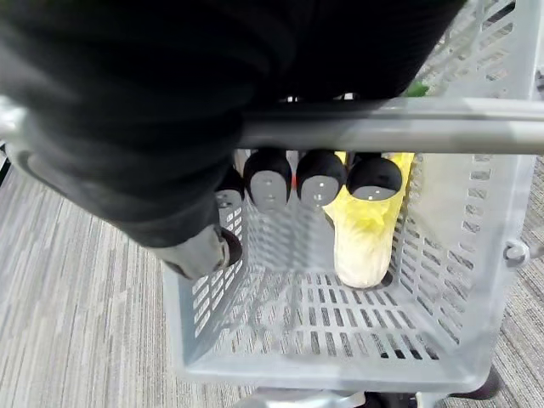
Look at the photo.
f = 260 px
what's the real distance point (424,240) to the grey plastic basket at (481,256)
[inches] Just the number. 3.2
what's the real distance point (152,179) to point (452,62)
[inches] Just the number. 9.9
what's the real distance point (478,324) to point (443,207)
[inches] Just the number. 3.8
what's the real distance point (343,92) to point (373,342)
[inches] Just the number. 9.1
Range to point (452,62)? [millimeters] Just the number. 201
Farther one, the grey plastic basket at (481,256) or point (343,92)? grey plastic basket at (481,256)
